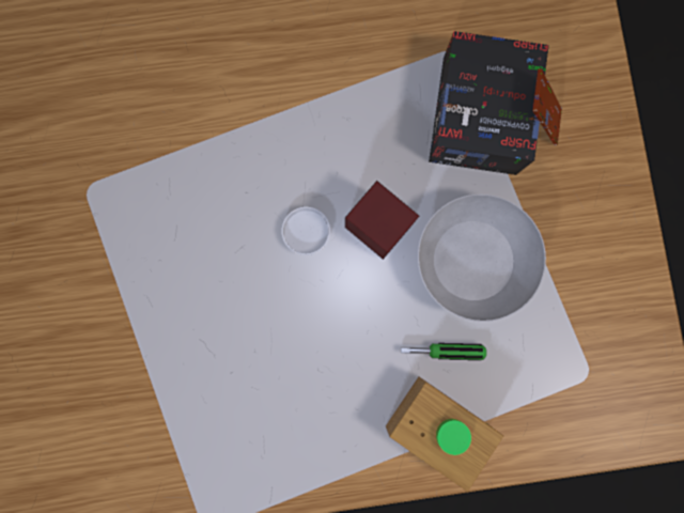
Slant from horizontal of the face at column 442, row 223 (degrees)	56
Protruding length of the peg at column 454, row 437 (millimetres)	12
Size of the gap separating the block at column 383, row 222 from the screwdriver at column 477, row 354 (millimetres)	100
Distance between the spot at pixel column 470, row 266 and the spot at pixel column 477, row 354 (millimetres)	98
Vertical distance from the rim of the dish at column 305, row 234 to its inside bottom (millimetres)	11
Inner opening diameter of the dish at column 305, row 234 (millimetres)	52
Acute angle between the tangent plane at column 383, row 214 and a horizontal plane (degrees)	0
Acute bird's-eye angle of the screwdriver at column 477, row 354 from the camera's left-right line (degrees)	2
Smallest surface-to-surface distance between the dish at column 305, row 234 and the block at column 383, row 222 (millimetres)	17
